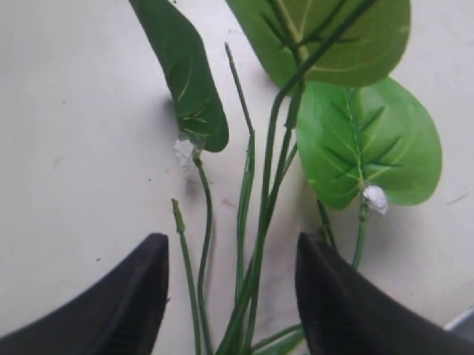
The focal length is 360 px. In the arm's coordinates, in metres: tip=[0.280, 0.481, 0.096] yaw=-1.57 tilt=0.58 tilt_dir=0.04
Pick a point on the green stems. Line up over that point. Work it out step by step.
Green stems: at (255, 243)
Where the gripper would land: (234, 251)
Gap right in the image ≈ 0.013 m
Gap up in the image ≈ 0.005 m
Image right, in the arm's axes = (cos(yaw), sin(yaw)) = (cos(-1.57), sin(-1.57)) = (0.001, -1.000)
Image up, in the arm's axes = (-sin(yaw), cos(yaw)) = (1.000, 0.001)
Move = gap right · image right + gap up · image up = 0.013 · (0.001, -1.000) + 0.005 · (1.000, 0.001) = (0.005, -0.013) m
New position = tip + move = (0.280, 0.481) + (0.005, -0.013) = (0.285, 0.468) m
Distance to move = √(0.005² + (-0.013)²) = 0.014 m
Lined up before the move (within 0.02 m)? 0.014 < 0.02, so yes
